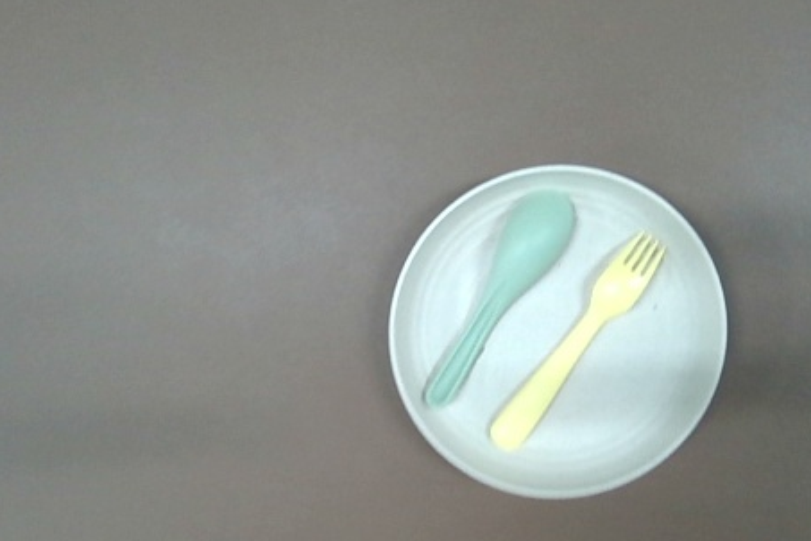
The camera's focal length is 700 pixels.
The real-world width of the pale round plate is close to 0.203 metres.
